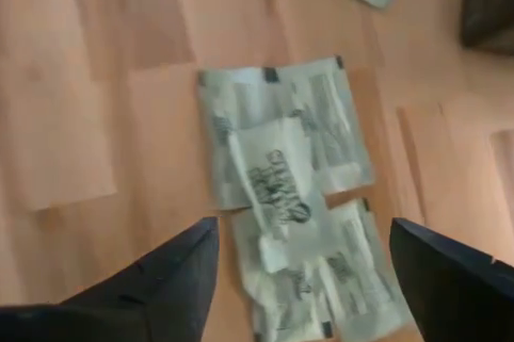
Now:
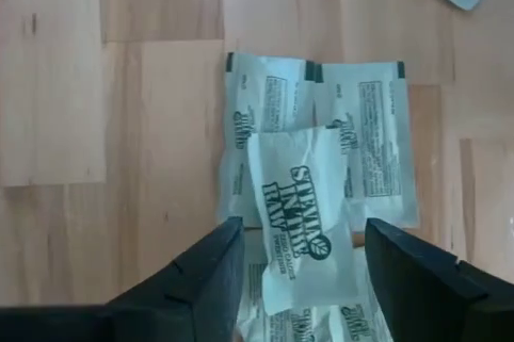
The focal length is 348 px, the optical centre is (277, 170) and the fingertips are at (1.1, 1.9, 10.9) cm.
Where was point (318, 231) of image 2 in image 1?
[297, 200]
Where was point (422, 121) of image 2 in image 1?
[363, 100]
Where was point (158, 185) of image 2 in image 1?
[161, 188]
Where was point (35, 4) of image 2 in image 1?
[32, 58]
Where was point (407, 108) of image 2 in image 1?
[350, 91]
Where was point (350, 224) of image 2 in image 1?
[321, 190]
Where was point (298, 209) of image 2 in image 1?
[278, 185]
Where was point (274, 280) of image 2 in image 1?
[270, 246]
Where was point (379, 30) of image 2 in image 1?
[316, 34]
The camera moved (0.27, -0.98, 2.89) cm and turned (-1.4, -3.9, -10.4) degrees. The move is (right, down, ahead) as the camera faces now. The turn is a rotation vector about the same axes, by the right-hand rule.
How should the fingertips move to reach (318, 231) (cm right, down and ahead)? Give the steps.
Same point in image 1: (297, 200)
Lens distortion: small
With the camera's turn undone = (297, 200) rotated by (1.4, 3.9, 10.4) degrees = (316, 197)
Disparity in y = 197 - 231 = -34 px
Pixels from centre = 197 - 170 = 27 px
Depth = (focal length · move down - pixels from centre · move ahead) / disparity = (348 · (-0.98) - 27 · 2.89) / (-34) = (-341.04 - 78.03) / (-34) = -419.07 / (-34) = 12.3 cm
Right of the camera = (x - centre x) · depth / focal length = (318 - 277) · 12.3 / 348 = 1.4 cm
Down from the camera = (y - centre y) · depth / focal length = (231 - 170) · 12.3 / 348 = 2.2 cm
Offset = (right, down, depth) - fingertips = (1.4, 2.2, 12.3) - (1.1, 1.9, 10.9) = (0.3, 0.3, 1.4) cm
Between the fingers? maybe
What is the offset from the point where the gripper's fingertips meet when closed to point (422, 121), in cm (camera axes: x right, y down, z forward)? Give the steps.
Same point in image 1: (363, 100)
Lens distortion: small
With the camera's turn undone = (363, 100) rotated by (1.4, 3.9, 10.4) degrees = (401, 109)
Disparity in x = 401 - 422 = -21 px
Pixels from centre = 401 - 277 = 124 px
Depth = (focal length · move right - pixels from centre · move ahead) / disparity = (348 · 0.27 - 124 · 2.89) / (-21) = (93.96 - 358.36) / (-21) = -264.4 / (-21) = 12.6 cm
Right of the camera = (x - centre x) · depth / focal length = (422 - 277) · 12.6 / 348 = 5.2 cm
Down from the camera = (y - centre y) · depth / focal length = (121 - 170) · 12.6 / 348 = -1.8 cm
Offset = (right, down, depth) - fingertips = (5.2, -1.8, 12.6) - (1.1, 1.9, 10.9) = (4.1, -3.7, 1.7) cm
Between the fingers? no
